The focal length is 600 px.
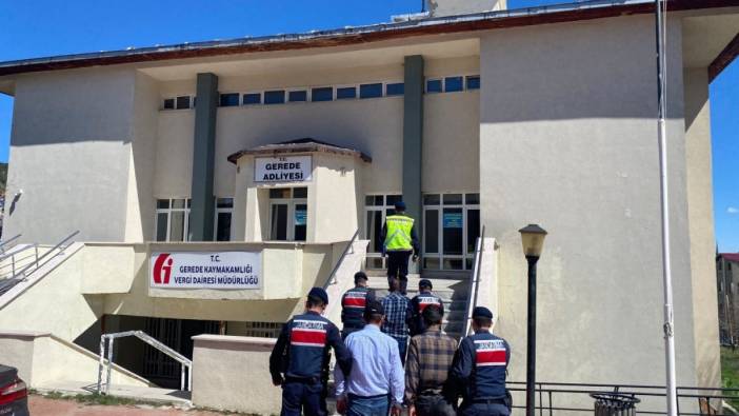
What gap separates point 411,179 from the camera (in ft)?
53.8

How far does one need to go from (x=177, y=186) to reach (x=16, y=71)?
251 inches

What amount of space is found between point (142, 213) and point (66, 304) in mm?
4363

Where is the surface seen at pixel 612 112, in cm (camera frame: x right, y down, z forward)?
(561, -222, 1388)

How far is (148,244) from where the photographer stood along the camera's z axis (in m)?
15.3

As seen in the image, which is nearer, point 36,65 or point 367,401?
point 367,401

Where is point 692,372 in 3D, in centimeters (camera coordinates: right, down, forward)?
(676, 344, 1256)

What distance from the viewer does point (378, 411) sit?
5.19 meters

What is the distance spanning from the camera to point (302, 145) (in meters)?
16.2

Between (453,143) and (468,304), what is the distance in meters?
7.03

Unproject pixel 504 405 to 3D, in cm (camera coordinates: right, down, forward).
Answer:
(120, 175, 531)

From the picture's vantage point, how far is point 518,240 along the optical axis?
14086mm

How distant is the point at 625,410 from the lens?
27.2ft

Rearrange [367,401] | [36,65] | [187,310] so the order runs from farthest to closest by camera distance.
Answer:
[36,65] → [187,310] → [367,401]

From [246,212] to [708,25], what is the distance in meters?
12.5

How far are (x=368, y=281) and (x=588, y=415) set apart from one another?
5625 millimetres

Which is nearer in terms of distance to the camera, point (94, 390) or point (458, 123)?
point (94, 390)

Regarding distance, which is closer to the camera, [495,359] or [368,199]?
[495,359]

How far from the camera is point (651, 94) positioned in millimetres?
13672

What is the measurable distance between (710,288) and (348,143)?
33.6 feet

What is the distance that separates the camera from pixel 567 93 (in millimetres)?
14258

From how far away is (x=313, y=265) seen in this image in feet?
47.9

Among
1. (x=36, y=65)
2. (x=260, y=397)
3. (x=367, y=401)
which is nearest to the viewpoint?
(x=367, y=401)
